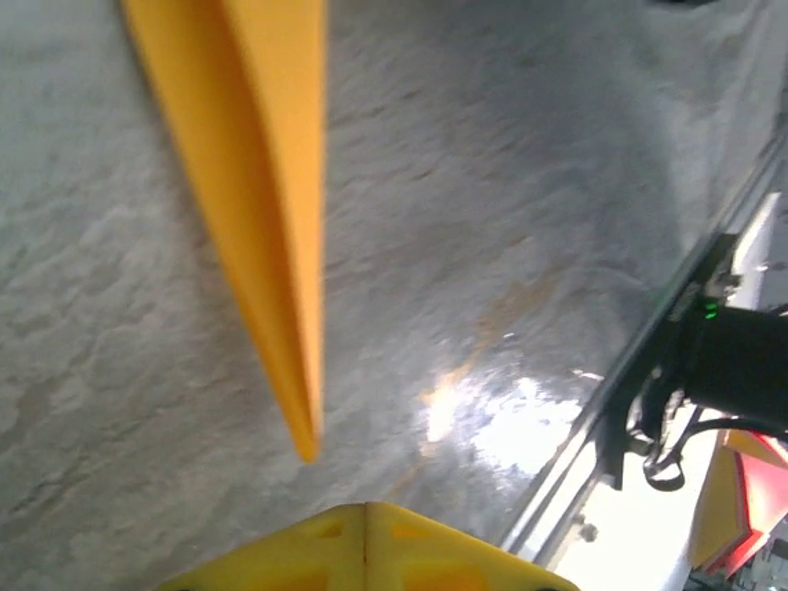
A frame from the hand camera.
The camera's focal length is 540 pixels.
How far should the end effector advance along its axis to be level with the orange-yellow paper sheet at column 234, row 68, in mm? 9 mm.
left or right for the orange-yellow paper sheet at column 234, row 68 Left.
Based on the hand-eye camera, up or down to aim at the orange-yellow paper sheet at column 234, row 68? Up.
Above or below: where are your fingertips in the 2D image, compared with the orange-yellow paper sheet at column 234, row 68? Below.
